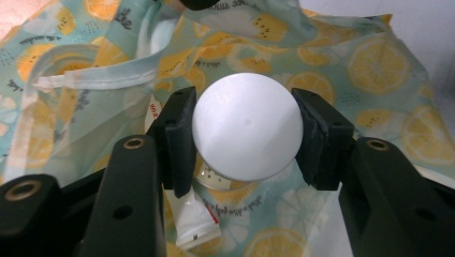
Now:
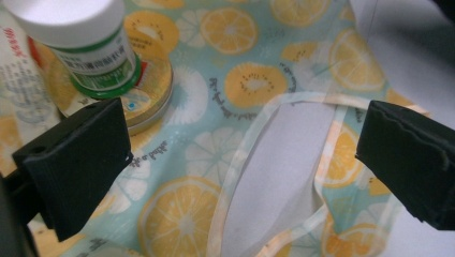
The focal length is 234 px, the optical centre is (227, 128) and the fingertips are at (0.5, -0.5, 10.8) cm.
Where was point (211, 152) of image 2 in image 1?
[296, 209]
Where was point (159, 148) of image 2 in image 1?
[255, 201]
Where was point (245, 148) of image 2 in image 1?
[327, 212]
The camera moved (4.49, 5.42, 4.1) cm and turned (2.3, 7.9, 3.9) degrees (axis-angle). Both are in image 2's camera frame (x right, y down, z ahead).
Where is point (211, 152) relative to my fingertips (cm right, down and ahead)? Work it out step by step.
In image 1: (296, 209)
Lens distortion: small
With the camera's turn undone = (296, 209) rotated by (-2.3, -7.9, -3.9) degrees = (268, 213)
Parallax in y = 213 - 152 = 61 px
Pixels from centre = 213 - 128 = 85 px
Depth = (focal length · move down - pixels from centre · move ahead) / parallax = (234 · 5.42 - 85 · 4.1) / 61 = (1268.28 - 348.5) / 61 = 919.78 / 61 = 15.1 cm
Right of the camera = (x - centre x) · depth / focal length = (211 - 227) · 15.1 / 234 = -1.0 cm
Down from the camera = (y - centre y) · depth / focal length = (152 - 128) · 15.1 / 234 = 1.5 cm
Offset = (right, down, depth) - fingertips = (-1.0, 1.5, 15.1) - (0.5, -0.5, 10.8) = (-1.5, 2.0, 4.3) cm
Would the fingertips close on that exact spot? no
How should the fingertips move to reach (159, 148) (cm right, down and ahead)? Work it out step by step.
In image 1: (255, 201)
Lens distortion: small
With the camera's turn undone = (255, 201) rotated by (-2.3, -7.9, -3.9) degrees = (228, 210)
Parallax in x = 228 - 159 = 69 px
Pixels from centre = 228 - 227 = 1 px
Depth = (focal length · move right - pixels from centre · move ahead) / parallax = (234 · 4.49 - 1 · 4.1) / 69 = (1050.66 - 4.1) / 69 = 1046.56 / 69 = 15.2 cm
Right of the camera = (x - centre x) · depth / focal length = (159 - 227) · 15.2 / 234 = -4.4 cm
Down from the camera = (y - centre y) · depth / focal length = (148 - 128) · 15.2 / 234 = 1.3 cm
Offset = (right, down, depth) - fingertips = (-4.4, 1.3, 15.2) - (0.5, -0.5, 10.8) = (-4.9, 1.8, 4.4) cm
Would the fingertips close on that exact spot? no
